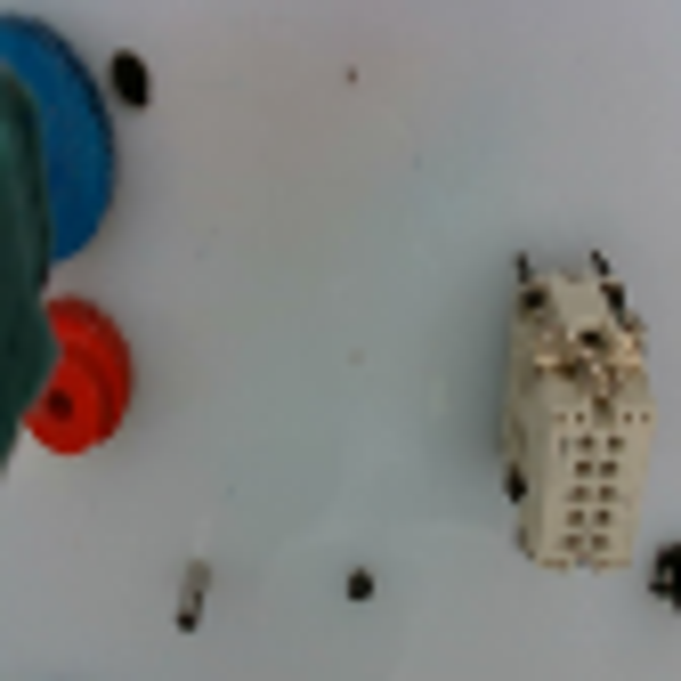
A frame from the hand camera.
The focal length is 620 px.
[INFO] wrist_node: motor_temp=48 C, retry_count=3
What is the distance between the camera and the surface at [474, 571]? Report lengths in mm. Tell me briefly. Estimated at 373 mm.
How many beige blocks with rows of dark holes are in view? Just one.
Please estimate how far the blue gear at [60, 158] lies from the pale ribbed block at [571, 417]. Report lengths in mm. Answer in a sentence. It comes to 285 mm.
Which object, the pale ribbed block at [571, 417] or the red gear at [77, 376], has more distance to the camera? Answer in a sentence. That would be the red gear.
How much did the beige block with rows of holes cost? Can't tell from the photo.
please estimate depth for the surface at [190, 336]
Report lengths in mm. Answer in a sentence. I'd say 330 mm.
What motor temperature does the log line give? The log line gives a motor temperature of 48 C.
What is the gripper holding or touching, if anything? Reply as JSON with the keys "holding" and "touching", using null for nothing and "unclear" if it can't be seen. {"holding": null, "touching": "unclear"}
